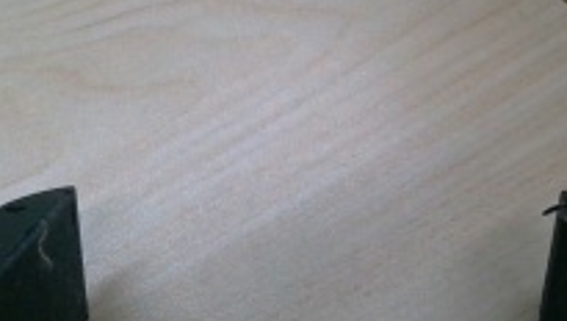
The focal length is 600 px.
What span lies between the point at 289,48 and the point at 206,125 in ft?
0.087

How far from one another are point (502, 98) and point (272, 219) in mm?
55

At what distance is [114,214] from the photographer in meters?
0.110

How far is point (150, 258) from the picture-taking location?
0.345ft

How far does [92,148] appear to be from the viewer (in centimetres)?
11.7

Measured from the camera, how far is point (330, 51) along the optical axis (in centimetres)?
13.1

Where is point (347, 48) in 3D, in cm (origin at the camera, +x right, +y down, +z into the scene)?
(1.4, -2.4, 13.2)

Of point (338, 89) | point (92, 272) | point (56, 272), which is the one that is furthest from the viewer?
point (338, 89)

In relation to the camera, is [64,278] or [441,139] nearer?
[64,278]

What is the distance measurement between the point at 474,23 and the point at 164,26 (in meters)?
0.069

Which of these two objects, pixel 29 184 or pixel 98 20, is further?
pixel 98 20

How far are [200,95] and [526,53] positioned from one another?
70 millimetres

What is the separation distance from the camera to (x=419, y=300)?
10.2cm

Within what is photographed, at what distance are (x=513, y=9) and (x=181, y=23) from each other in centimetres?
7.5

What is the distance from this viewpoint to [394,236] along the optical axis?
109 millimetres

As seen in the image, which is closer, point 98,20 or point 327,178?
point 327,178

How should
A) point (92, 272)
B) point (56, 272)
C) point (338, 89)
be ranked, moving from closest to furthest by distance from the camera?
point (56, 272)
point (92, 272)
point (338, 89)

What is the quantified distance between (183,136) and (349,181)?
3.4cm

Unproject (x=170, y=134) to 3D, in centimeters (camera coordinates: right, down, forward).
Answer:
(-2.3, -0.5, 11.9)

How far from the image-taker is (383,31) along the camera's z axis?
13.4 cm

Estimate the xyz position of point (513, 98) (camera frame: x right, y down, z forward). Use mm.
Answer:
(47, -13, 126)

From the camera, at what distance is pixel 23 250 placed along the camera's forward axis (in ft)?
0.233

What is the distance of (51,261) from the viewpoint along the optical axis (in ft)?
0.254
